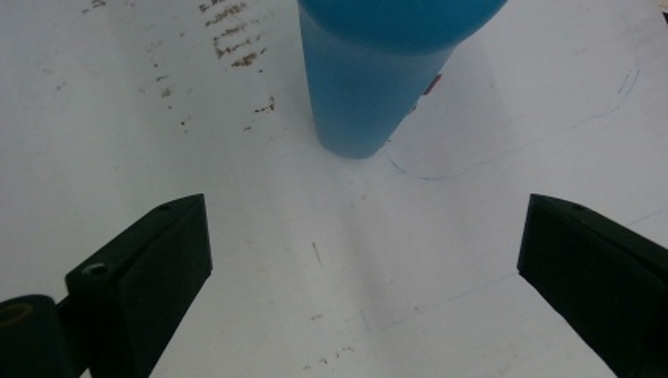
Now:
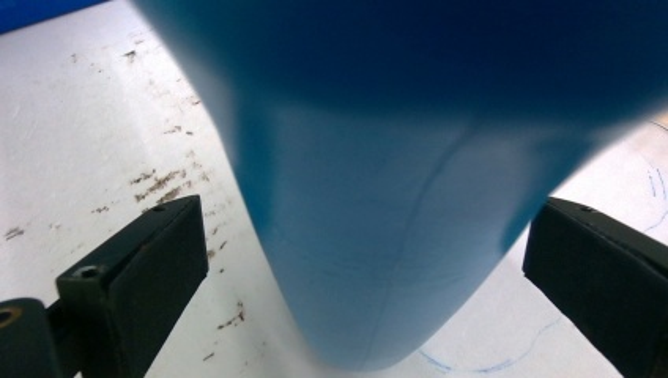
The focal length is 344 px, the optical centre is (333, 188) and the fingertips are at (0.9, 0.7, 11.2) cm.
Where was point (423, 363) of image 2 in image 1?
[387, 164]
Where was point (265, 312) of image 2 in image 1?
[290, 108]
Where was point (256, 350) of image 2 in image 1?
[279, 131]
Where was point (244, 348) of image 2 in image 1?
[271, 128]
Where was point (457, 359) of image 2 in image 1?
[410, 167]
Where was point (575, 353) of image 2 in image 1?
[490, 184]
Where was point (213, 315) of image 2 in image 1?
[252, 102]
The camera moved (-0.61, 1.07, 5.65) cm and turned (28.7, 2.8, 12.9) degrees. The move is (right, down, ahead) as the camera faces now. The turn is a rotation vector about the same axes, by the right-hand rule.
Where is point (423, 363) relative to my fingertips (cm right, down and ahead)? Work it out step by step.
Match in image 1: (387, 164)
Lens distortion: small
With the camera's turn undone = (387, 164) rotated by (-28.7, -2.8, -12.9) degrees = (387, 333)
Disparity in x = 387 − 423 = -36 px
Pixels from centre = 387 − 333 = 54 px
Depth = (focal length × move right − pixels from centre × move ahead) ÷ disparity = (344 × (-0.61) − 54 × 5.65) ÷ (-36) = (-209.84 − 305.1) ÷ (-36) = -514.94 ÷ (-36) = 14.3 cm
Right of the camera = (x − centre x) × depth ÷ focal length = (423 − 333) × 14.3 ÷ 344 = 3.7 cm
Down from the camera = (y − centre y) × depth ÷ focal length = (363 − 188) × 14.3 ÷ 344 = 7.3 cm
Offset = (right, down, depth) − fingertips = (3.7, 7.3, 14.3) − (0.9, 0.7, 11.2) = (2.8, 6.6, 3.1) cm
Between the fingers? no
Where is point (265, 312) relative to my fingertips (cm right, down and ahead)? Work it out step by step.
Match in image 1: (290, 108)
Lens distortion: small
With the camera's turn undone = (290, 108) rotated by (-28.7, -2.8, -12.9) degrees = (274, 297)
Disparity in y = 297 − 312 = -15 px
Pixels from centre = 297 − 188 = 109 px
Depth = (focal length × move down − pixels from centre × move ahead) ÷ disparity = (344 × 1.07 − 109 × 5.65) ÷ (-15) = (368.08 − 615.85) ÷ (-15) = -247.77 ÷ (-15) = 16.5 cm
Right of the camera = (x − centre x) × depth ÷ focal length = (265 − 333) × 16.5 ÷ 344 = -3.3 cm
Down from the camera = (y − centre y) × depth ÷ focal length = (312 − 188) × 16.5 ÷ 344 = 5.9 cm
Offset = (right, down, depth) − fingertips = (-3.3, 5.9, 16.5) − (0.9, 0.7, 11.2) = (-4.2, 5.2, 5.3) cm
Between the fingers? no
